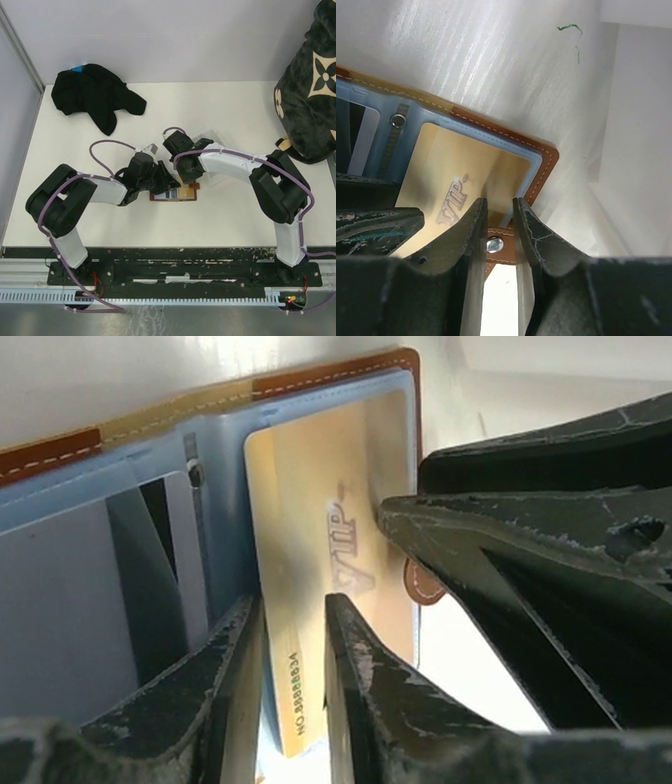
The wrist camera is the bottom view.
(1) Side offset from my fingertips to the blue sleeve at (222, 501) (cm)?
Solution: 1.4cm left
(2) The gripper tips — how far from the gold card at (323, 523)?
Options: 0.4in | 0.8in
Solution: 0.8in
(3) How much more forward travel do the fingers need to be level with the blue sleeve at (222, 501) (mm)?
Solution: 6mm
